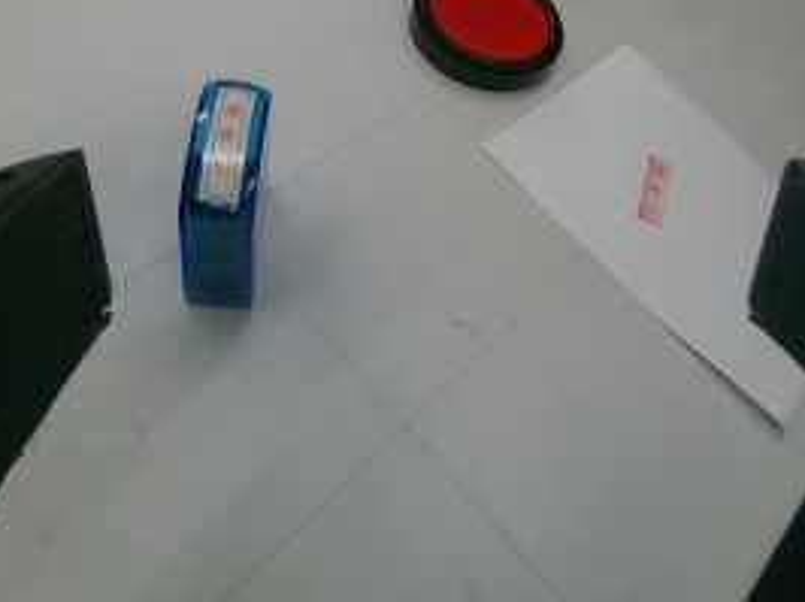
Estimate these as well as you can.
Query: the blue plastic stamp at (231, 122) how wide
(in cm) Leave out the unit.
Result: 1.9
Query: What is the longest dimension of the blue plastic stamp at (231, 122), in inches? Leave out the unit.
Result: 2.7
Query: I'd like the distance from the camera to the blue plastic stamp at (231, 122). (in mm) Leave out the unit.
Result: 176
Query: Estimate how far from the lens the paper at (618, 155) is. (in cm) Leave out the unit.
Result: 27.7
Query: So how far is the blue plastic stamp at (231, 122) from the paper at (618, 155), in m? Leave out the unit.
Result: 0.173
